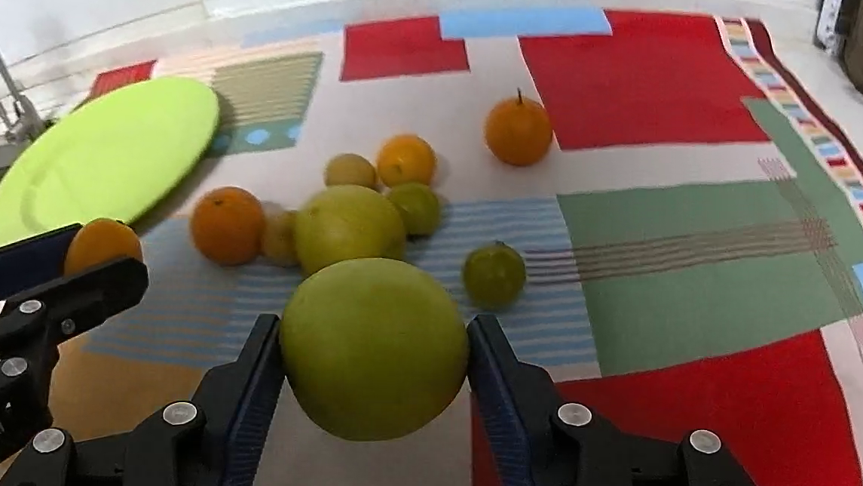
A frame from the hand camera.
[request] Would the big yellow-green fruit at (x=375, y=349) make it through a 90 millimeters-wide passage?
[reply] Yes
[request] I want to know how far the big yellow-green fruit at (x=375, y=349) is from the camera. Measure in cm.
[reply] 9.6 centimeters
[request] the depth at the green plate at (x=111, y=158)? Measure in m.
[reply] 0.331 meters
